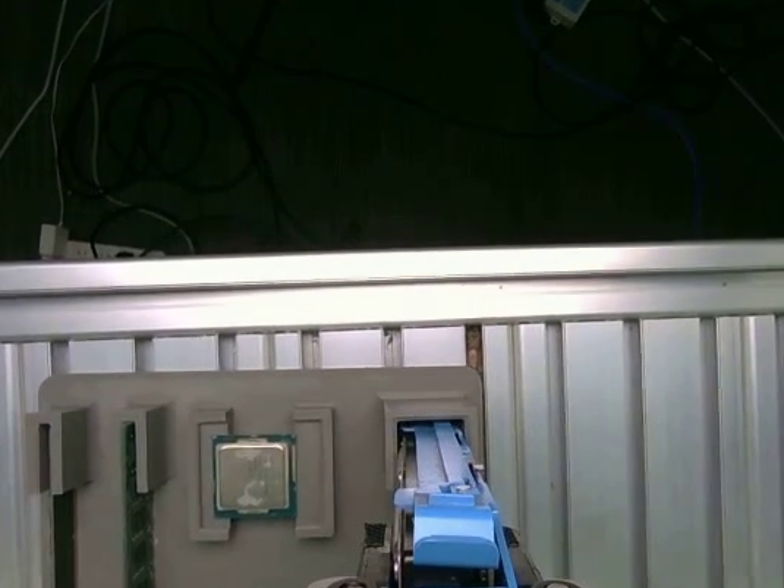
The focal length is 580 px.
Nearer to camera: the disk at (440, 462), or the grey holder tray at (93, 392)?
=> the disk
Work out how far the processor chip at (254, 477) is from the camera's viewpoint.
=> roughly 10 in
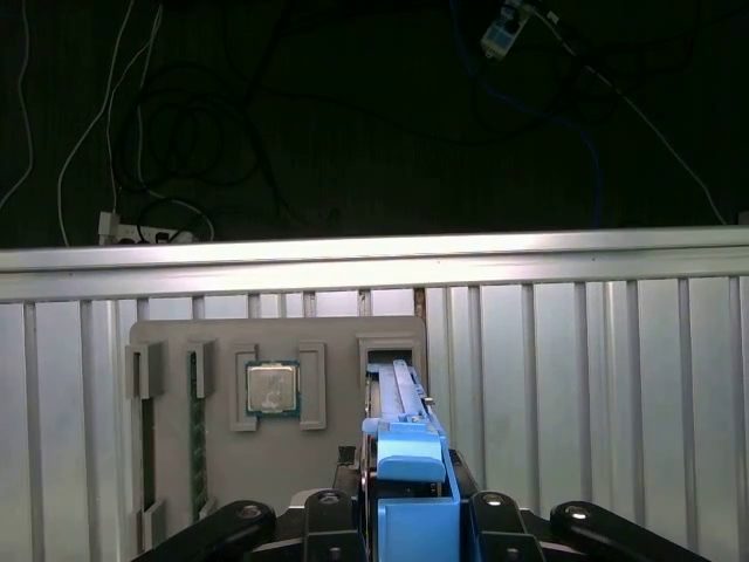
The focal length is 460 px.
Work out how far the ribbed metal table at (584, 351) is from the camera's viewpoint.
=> roughly 14 in
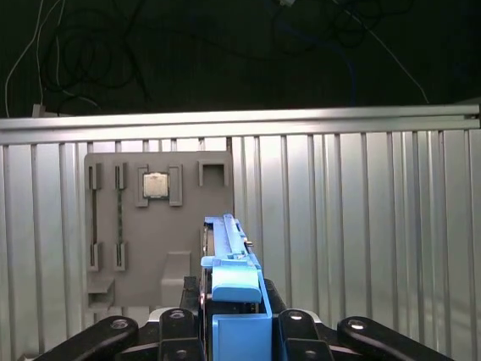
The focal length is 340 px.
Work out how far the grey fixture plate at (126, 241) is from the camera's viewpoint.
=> roughly 18 in
